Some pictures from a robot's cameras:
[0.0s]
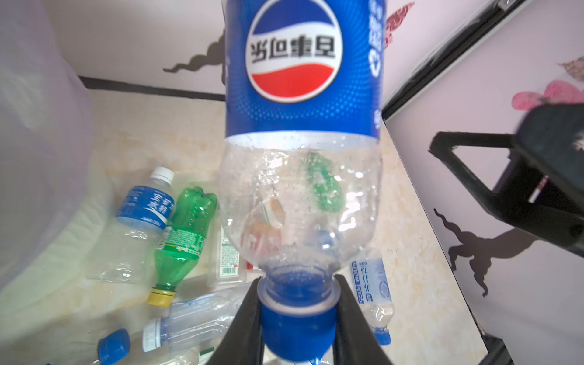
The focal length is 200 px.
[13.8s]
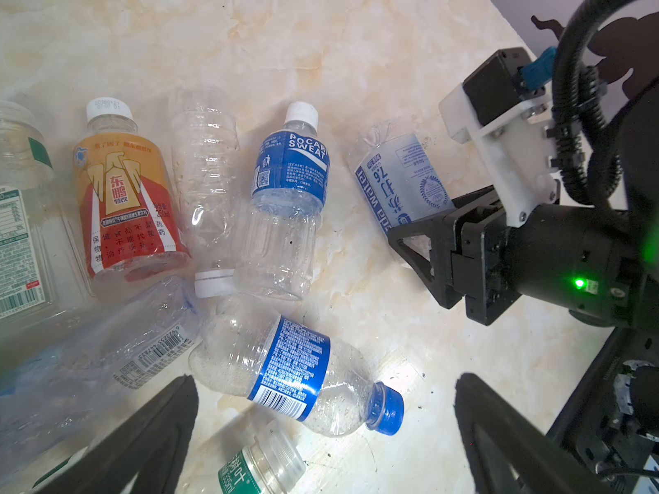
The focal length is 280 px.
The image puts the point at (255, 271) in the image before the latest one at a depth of 13.9 in.
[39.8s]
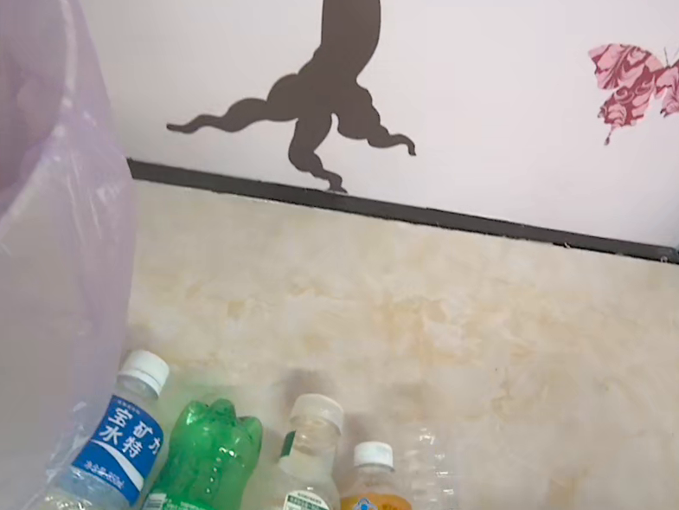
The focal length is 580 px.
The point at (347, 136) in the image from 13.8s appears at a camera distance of 11.8 in.
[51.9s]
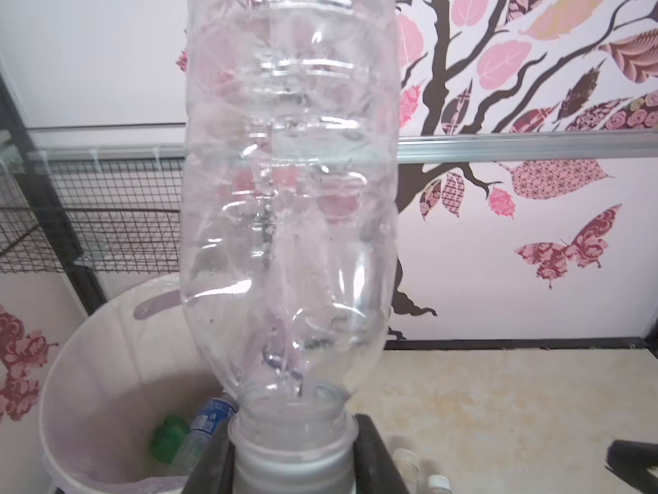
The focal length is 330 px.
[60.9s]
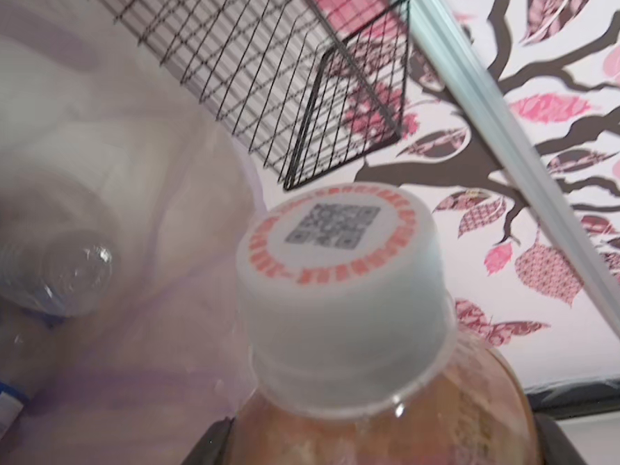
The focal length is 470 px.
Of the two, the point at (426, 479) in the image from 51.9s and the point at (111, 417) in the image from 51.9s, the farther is the point at (426, 479) in the image from 51.9s.
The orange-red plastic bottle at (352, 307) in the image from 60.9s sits 2.4 in from the camera.
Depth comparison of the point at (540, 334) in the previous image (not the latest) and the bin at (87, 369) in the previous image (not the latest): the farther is the point at (540, 334) in the previous image (not the latest).
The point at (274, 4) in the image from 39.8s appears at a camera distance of 19.0 in.
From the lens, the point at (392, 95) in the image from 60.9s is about 17.9 in away.
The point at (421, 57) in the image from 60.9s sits 16.3 in from the camera.
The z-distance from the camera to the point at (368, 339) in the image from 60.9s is 2.5 in.
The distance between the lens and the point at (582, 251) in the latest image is 20.6 in.
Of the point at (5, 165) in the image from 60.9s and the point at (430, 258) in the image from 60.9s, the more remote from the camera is the point at (5, 165) in the image from 60.9s.
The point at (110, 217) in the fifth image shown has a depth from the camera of 14.5 in.
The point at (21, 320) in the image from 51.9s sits 18.0 in from the camera.
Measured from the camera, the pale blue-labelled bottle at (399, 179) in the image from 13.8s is 9.6 in away.
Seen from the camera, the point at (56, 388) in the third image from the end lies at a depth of 7.2 in.
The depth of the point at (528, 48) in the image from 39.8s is 21.8 in.
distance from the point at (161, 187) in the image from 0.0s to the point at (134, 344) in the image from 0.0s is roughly 7.9 in
